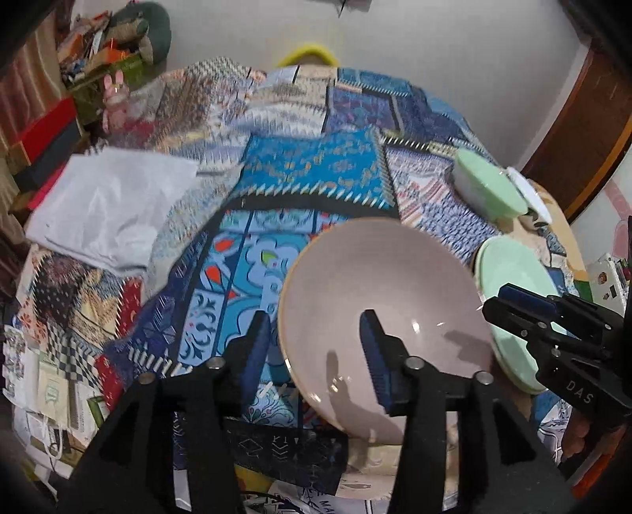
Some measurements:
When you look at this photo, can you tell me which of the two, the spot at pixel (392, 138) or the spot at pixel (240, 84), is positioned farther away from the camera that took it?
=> The spot at pixel (240, 84).
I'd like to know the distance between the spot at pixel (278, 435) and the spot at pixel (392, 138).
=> 16.4 in.
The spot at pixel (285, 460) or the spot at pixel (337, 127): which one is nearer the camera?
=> The spot at pixel (285, 460).
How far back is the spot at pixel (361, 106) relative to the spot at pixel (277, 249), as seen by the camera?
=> 14.2 in.
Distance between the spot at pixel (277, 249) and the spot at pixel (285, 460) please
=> 6.7 in.
